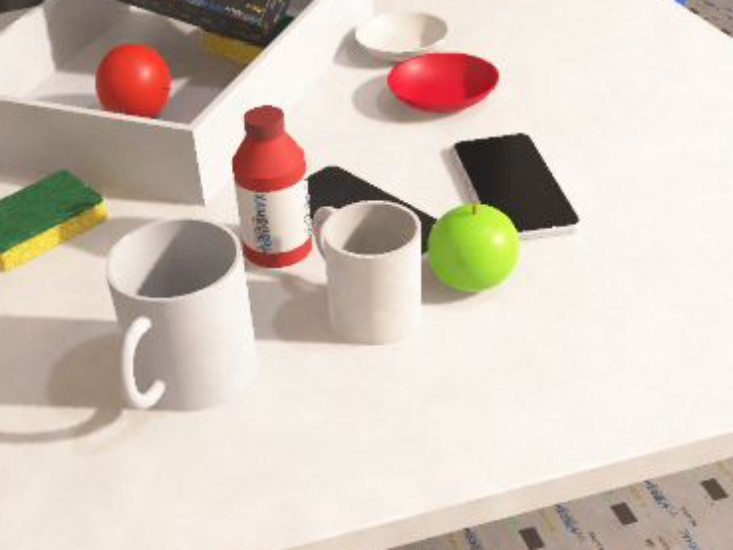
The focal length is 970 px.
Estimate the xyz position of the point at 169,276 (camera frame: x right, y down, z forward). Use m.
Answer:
(-0.139, 0.001, 0.680)

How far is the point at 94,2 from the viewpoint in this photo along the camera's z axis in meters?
1.102

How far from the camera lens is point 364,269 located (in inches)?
25.63

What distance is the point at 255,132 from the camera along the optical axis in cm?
70.8

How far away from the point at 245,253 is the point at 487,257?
7.83 inches

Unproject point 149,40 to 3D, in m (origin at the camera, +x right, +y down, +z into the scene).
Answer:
(-0.248, -0.270, 1.107)

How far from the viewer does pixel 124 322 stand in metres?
0.615

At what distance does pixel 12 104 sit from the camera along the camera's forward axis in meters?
0.854

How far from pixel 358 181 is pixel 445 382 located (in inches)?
9.67

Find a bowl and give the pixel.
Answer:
(402, 34)

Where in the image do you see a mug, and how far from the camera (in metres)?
[181,332], 0.602 metres

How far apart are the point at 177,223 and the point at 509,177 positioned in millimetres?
312

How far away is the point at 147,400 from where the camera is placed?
614 millimetres

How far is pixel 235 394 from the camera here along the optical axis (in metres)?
0.656

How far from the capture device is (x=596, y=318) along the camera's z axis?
71.0cm
